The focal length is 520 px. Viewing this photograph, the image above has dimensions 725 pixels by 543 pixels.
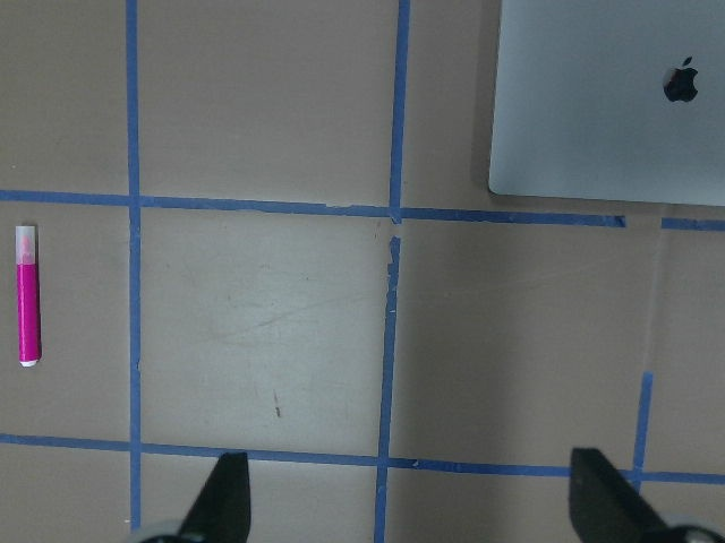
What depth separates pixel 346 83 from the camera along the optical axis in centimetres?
46.1

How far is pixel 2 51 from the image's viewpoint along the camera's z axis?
1.537 ft

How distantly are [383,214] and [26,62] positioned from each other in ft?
1.146

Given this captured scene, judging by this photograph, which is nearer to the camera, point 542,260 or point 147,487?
point 542,260

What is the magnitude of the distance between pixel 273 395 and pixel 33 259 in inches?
10.19

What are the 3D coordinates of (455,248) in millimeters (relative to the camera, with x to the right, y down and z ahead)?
(80, -20, 476)

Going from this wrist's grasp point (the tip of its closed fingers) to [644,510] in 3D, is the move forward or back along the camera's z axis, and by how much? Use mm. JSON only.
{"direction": "back", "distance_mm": 48}

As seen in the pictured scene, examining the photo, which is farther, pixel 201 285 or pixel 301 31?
pixel 201 285

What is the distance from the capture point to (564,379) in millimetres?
487

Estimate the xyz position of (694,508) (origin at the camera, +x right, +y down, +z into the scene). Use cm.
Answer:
(31.3, 22.8, 49.8)

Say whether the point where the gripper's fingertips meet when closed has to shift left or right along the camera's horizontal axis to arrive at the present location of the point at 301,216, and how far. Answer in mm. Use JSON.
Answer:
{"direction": "left", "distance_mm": 72}

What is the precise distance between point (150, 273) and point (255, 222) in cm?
11.1

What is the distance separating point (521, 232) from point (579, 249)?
0.054m

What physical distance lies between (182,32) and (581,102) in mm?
352

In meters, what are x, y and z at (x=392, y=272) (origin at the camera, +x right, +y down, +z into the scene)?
(0.023, 0.001, 0.481)

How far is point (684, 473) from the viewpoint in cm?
49.4

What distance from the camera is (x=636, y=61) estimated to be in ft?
1.453

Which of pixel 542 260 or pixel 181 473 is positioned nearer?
pixel 542 260

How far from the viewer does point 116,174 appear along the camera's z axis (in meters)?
0.479

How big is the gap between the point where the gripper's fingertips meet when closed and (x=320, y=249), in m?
0.334

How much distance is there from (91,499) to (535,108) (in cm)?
56.4

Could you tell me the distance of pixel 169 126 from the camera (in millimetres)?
472

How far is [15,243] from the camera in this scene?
0.491 metres

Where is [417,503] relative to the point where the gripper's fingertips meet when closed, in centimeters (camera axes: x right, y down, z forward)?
(3.7, 16.9, 34.8)

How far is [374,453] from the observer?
50.3cm
